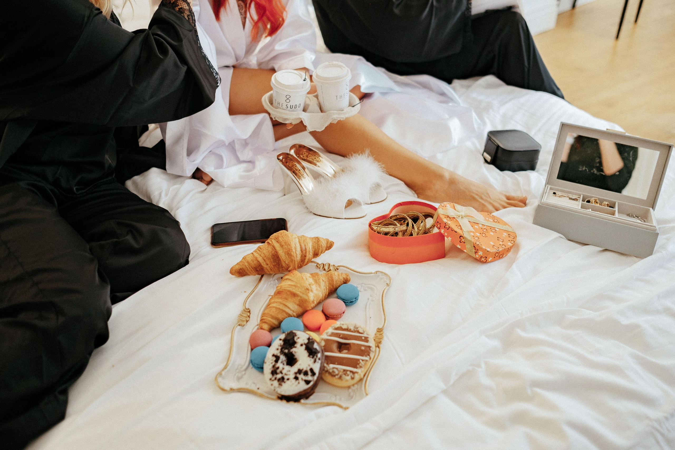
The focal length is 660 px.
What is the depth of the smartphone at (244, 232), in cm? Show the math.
Edge pixels: (211, 236), (287, 228)
Actual size across the line of sight ≈ 15.9 cm
Size in the image = √((287 − 211)² + (236 − 228)²) = 76 px
Depth = focal length × actual size ÷ size in the image = 660 × 15.9 ÷ 76 = 138.1 cm
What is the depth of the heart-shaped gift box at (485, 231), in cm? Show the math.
Edge pixels: (437, 209), (510, 250)
Actual size across the line of sight ≈ 16.4 cm
Size in the image = √((510 − 437)² + (250 − 209)²) = 84 px
Depth = focal length × actual size ÷ size in the image = 660 × 16.4 ÷ 84 = 128.9 cm
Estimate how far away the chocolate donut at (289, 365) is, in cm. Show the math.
Edge pixels: (293, 330), (293, 401)
Actual size across the line of sight ≈ 10.8 cm
Size in the image = 401 − 330 = 71 px
Depth = focal length × actual size ÷ size in the image = 660 × 10.8 ÷ 71 = 100.4 cm
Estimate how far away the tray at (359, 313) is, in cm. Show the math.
Edge pixels: (231, 329), (380, 352)
Actual size across the line of sight ≈ 25.4 cm
Size in the image = √((380 − 231)² + (352 − 329)²) = 151 px
Depth = focal length × actual size ÷ size in the image = 660 × 25.4 ÷ 151 = 111.0 cm
